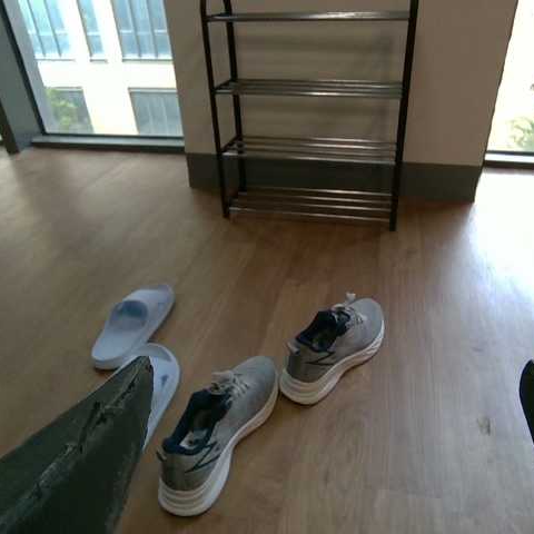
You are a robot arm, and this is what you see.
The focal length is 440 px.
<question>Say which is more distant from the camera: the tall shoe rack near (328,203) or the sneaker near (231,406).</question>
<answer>The tall shoe rack</answer>
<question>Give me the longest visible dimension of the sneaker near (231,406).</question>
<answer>0.260 metres</answer>
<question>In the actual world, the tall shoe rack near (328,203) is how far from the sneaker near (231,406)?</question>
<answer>0.902 metres</answer>
